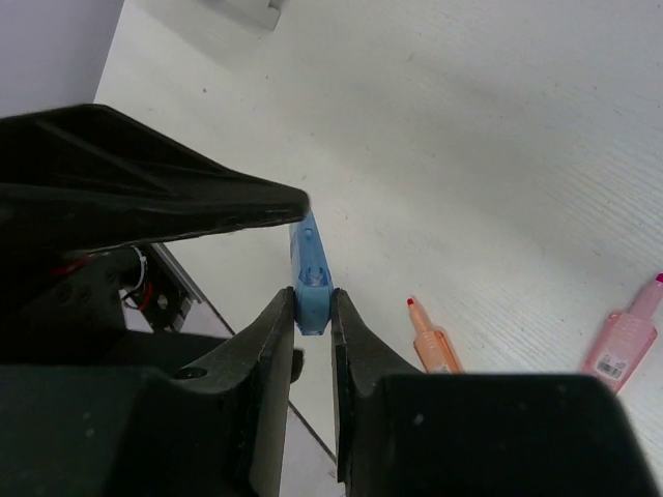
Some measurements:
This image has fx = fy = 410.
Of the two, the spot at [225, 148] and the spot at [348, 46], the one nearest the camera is the spot at [348, 46].
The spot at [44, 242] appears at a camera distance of 9.1 cm.
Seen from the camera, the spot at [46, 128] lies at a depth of 11.4 cm.
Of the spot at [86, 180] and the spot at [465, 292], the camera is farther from the spot at [465, 292].
